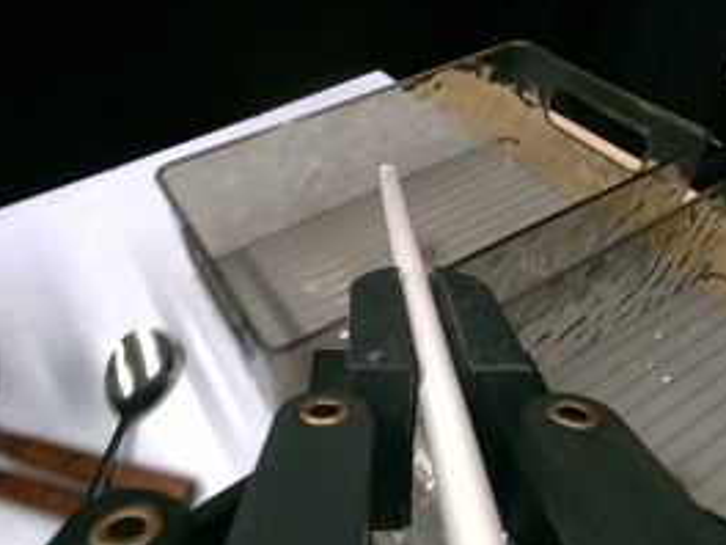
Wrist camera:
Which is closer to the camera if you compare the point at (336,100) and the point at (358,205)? Going with the point at (358,205).
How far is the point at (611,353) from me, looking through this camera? Somewhere near 30.9 centimeters.
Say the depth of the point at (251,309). It's about 35.0 centimeters away.
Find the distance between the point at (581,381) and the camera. I'd estimate 29.9 centimeters.
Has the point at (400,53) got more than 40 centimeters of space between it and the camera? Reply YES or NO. YES
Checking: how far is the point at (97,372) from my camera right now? Roughly 32.6 centimeters.
